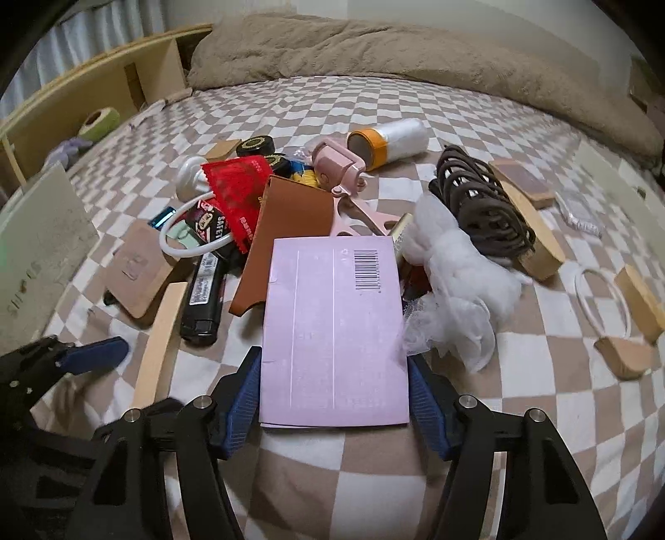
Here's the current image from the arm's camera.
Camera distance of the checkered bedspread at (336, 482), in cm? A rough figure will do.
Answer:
Estimated at 9 cm.
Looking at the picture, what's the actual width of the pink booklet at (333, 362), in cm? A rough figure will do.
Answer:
6 cm, roughly.
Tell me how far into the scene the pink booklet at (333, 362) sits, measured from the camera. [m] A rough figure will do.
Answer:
Maybe 0.11 m.
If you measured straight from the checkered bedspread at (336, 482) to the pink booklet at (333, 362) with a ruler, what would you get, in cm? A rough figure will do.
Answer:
They're about 6 cm apart.
